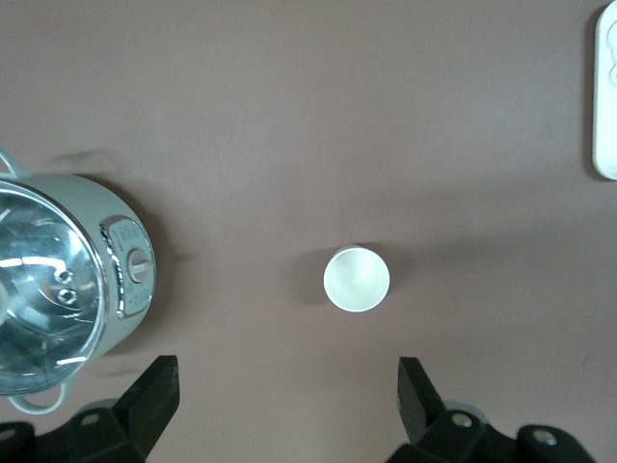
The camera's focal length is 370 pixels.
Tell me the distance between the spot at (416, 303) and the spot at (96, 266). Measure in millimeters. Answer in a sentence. Measured in 3D, the distance from the spot at (416, 303) to the spot at (96, 266) is 402 mm.
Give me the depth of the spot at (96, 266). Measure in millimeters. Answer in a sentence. The depth of the spot at (96, 266) is 388 mm.
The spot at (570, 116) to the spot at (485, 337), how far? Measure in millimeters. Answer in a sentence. The vector from the spot at (570, 116) to the spot at (485, 337) has a length of 317 mm.
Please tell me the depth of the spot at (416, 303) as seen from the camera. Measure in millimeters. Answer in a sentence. The z-distance from the camera to the spot at (416, 303) is 525 mm.
